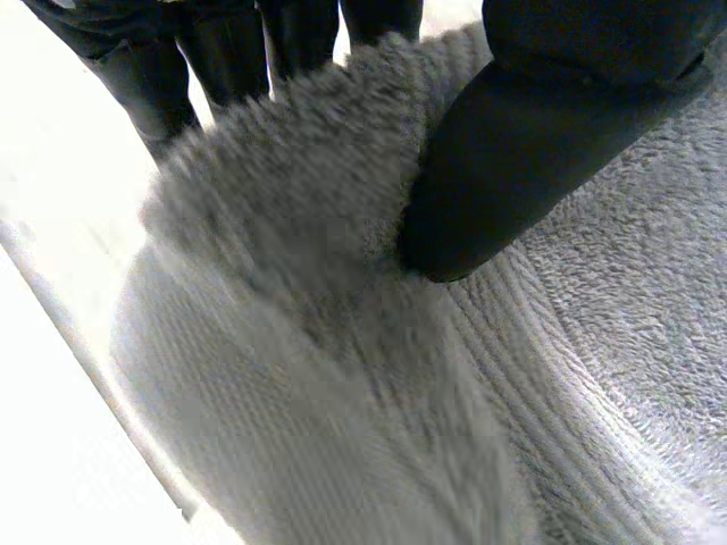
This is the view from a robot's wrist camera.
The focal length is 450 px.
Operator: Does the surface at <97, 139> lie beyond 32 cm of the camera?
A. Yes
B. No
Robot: A
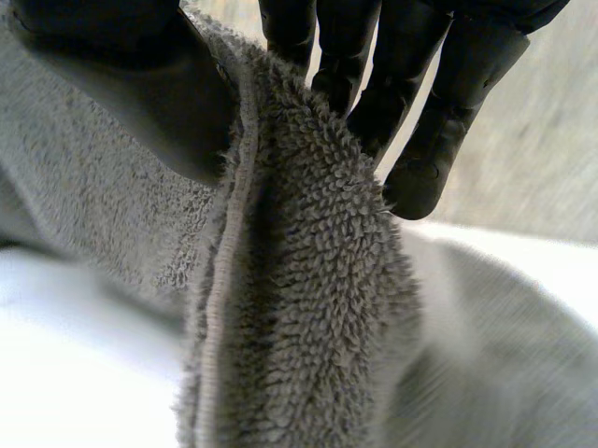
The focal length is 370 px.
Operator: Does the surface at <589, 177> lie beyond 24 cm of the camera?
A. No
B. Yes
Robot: B
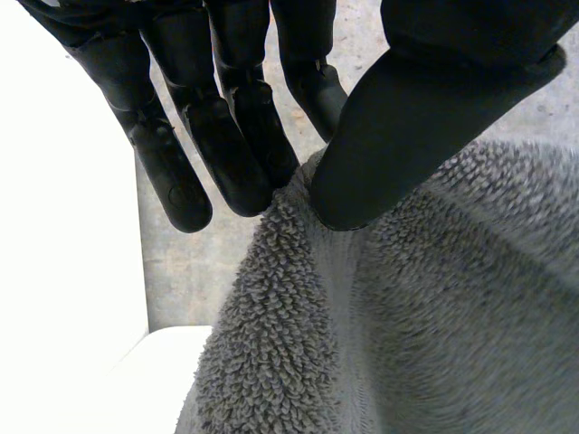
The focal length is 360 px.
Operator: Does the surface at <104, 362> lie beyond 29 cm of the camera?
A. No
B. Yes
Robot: B
